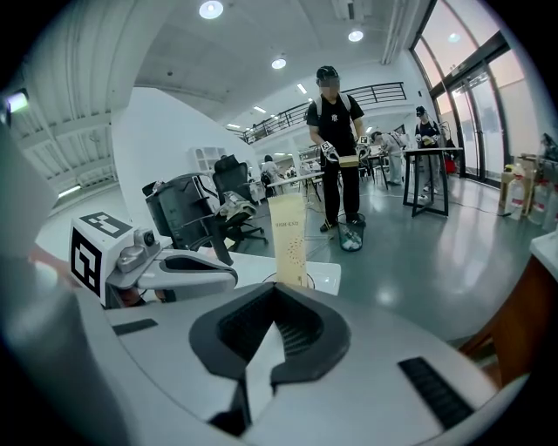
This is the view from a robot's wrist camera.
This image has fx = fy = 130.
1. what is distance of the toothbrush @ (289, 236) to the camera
176 millimeters
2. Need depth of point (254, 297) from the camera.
83 millimeters
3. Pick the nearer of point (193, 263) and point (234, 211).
point (193, 263)
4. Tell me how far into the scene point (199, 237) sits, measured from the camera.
1420 millimeters
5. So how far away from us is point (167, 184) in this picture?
1207 millimeters
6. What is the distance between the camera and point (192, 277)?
116 millimeters
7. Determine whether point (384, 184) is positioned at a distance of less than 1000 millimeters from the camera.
no
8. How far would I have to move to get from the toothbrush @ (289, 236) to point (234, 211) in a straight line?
1268 millimeters
